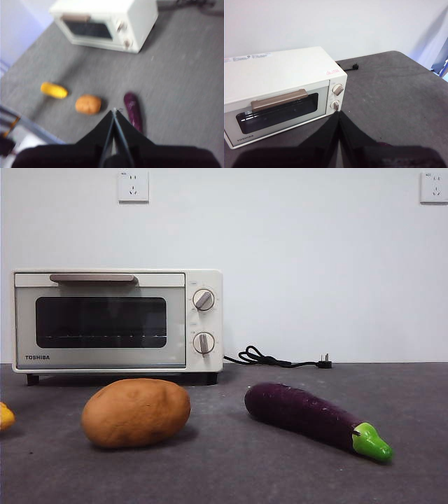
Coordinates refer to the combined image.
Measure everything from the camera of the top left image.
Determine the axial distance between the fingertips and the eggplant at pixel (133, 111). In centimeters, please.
Around 28.3 cm.
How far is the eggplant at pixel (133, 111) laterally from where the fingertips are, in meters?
0.056 m to the right.
